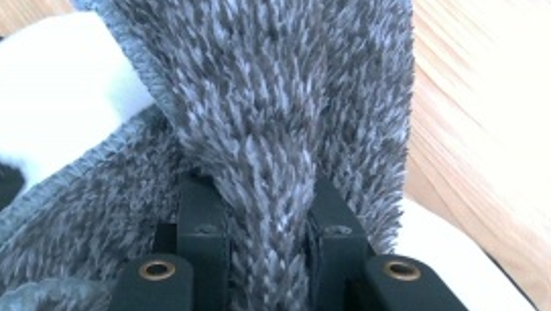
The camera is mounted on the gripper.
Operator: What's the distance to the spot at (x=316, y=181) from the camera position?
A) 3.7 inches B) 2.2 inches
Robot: A
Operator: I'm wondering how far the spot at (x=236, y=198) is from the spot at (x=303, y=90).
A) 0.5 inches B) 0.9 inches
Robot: B
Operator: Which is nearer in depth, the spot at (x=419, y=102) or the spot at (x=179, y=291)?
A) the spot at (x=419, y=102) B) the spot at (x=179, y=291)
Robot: B
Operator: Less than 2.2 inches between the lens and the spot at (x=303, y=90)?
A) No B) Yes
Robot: A
